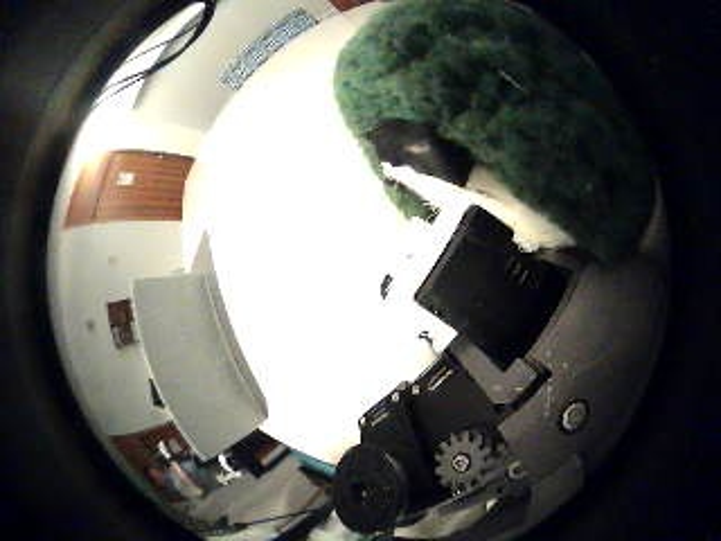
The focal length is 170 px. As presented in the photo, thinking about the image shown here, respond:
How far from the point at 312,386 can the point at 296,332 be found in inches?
2.71

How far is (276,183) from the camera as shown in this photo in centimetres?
15.8

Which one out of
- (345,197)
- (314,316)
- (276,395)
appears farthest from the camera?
(276,395)

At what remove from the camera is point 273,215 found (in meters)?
0.162

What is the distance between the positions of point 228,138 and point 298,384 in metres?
0.432

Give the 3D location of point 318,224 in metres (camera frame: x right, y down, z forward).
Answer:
(-0.032, -0.035, 0.137)

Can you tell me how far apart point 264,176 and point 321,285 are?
14.5cm

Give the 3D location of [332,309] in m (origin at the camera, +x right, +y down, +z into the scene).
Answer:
(-0.020, 0.037, 0.138)

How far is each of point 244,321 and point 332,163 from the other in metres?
0.235

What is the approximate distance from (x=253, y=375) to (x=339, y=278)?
25.6cm

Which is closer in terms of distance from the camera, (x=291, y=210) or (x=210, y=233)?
(x=291, y=210)

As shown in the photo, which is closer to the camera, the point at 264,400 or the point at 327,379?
the point at 327,379

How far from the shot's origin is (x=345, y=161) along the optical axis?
0.121 metres

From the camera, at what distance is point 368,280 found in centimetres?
12.0

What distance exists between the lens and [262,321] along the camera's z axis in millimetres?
188

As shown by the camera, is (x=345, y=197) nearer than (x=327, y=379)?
Yes

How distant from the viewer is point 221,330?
25.9cm

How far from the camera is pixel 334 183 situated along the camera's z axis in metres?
0.127

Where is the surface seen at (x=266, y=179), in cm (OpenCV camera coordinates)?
(-10.2, -9.9, 16.5)

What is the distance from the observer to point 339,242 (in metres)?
0.129

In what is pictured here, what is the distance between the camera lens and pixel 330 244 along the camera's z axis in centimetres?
13.3

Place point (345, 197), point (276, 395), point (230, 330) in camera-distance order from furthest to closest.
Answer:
point (230, 330), point (276, 395), point (345, 197)

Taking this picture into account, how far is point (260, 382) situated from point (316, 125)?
1.183 ft
